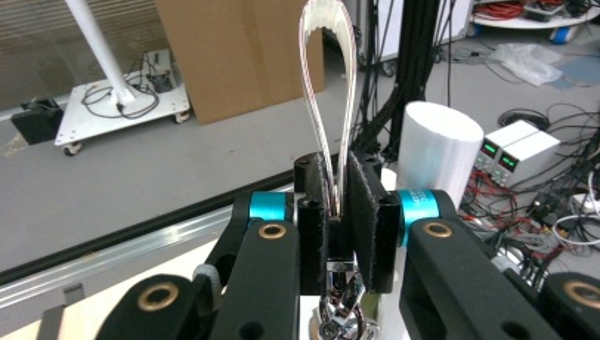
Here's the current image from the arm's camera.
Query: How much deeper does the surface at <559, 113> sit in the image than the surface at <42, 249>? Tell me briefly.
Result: About 1.0 feet further away.
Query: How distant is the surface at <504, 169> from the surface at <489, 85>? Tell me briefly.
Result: Around 2.6 feet.
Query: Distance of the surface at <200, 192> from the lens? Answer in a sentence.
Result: The surface at <200, 192> sits about 4.4 feet away.
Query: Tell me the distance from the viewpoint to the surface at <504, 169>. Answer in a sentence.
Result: The camera is 3.9 feet from the surface at <504, 169>.
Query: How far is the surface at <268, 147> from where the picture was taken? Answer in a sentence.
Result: It's 5.0 feet away.
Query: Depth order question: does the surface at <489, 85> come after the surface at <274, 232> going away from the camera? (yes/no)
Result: Yes
